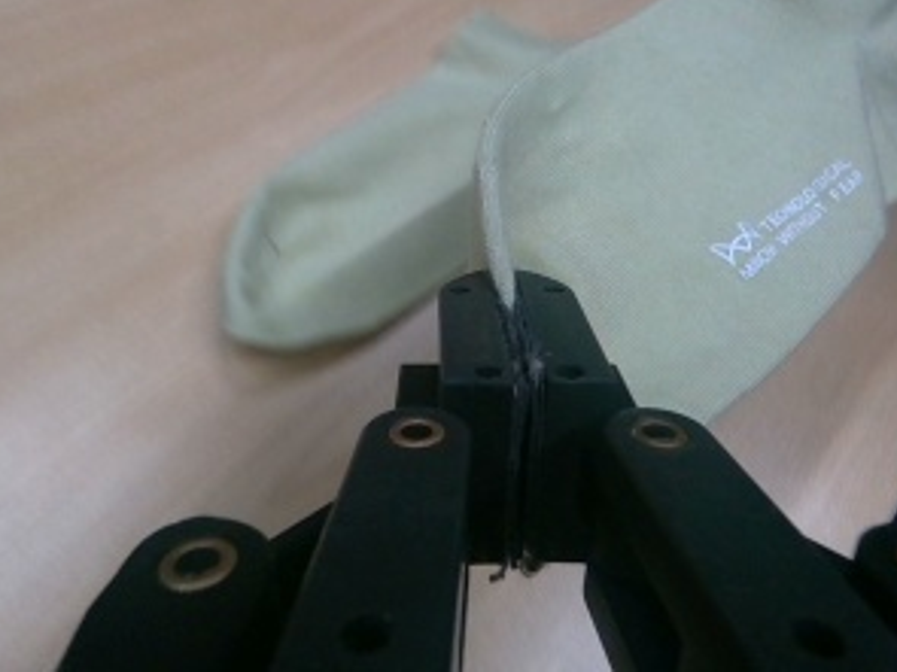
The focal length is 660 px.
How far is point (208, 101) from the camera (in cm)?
23.6
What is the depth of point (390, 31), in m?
0.273
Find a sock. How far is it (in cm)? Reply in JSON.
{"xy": [682, 190], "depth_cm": 12.7}
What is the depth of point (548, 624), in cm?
16.2
